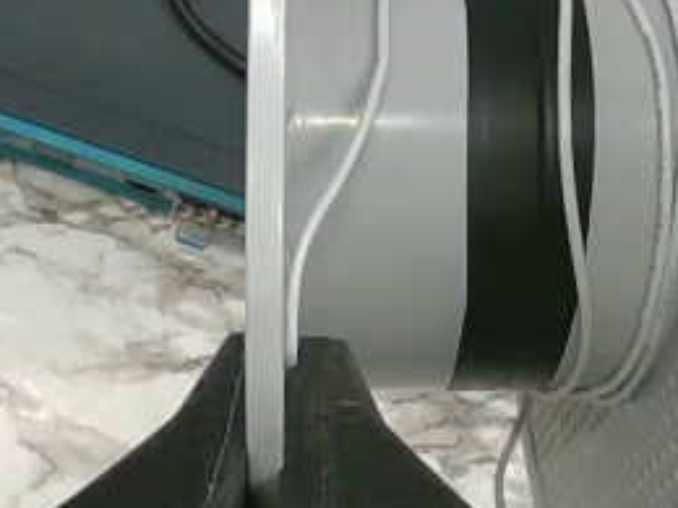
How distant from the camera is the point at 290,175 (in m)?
0.15

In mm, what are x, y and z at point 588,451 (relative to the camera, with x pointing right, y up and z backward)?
(45, -36, -184)

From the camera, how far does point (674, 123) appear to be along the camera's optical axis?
0.15 metres

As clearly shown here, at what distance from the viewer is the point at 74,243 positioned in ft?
1.33

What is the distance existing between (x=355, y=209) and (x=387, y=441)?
55mm

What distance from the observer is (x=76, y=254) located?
0.40 metres

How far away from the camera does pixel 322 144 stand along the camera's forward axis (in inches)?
5.81

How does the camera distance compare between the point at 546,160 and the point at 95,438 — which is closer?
the point at 546,160

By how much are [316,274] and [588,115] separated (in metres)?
0.05

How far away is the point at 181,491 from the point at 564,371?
94mm

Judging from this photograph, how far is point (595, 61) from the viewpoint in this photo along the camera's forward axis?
0.499 ft

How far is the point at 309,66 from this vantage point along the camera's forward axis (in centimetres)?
14.9

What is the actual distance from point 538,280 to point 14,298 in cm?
28.5

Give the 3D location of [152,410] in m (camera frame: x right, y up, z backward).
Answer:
(-0.072, -0.060, -0.396)

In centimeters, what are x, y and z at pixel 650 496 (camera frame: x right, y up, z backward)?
(4.9, -3.8, -15.9)

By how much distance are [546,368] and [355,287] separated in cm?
3.7

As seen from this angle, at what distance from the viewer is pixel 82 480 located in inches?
15.13

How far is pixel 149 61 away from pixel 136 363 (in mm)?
117

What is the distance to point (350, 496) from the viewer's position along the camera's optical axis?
0.288ft

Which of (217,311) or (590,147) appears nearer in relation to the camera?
(590,147)

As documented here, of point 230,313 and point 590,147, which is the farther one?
point 230,313
